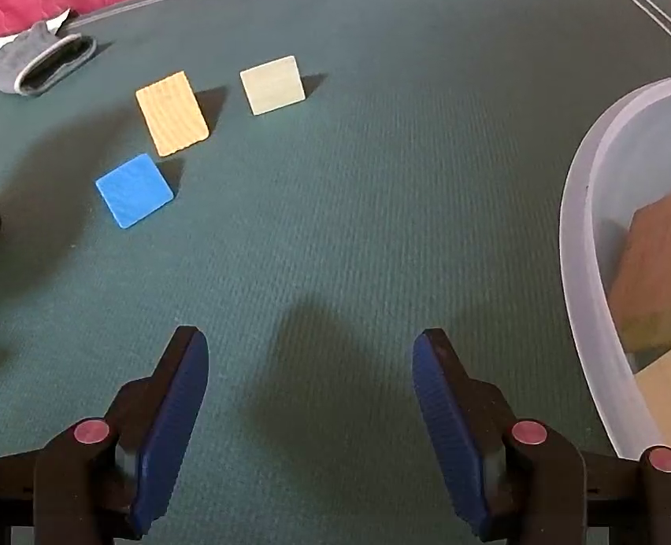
The spot at <54, 146> is at a depth of 27.7 cm.
In the real scene, the spot at <647, 243> and the spot at <595, 112> are separated by 10.5 cm, point to point.
The depth of the spot at <177, 112> exceeds that of the spot at <537, 311> by 9.1 cm.
The extra depth of the spot at <298, 111> over the spot at <647, 243> is 11.4 cm.
Of the spot at <494, 40> and the spot at <595, 112>, the more distant from the viewpoint is the spot at <494, 40>.
The distance of the spot at <177, 112> from the spot at <494, 40> is about 19.5 cm.
The segment joining the spot at <537, 311> and the spot at <54, 146> has a length of 29.8 cm.
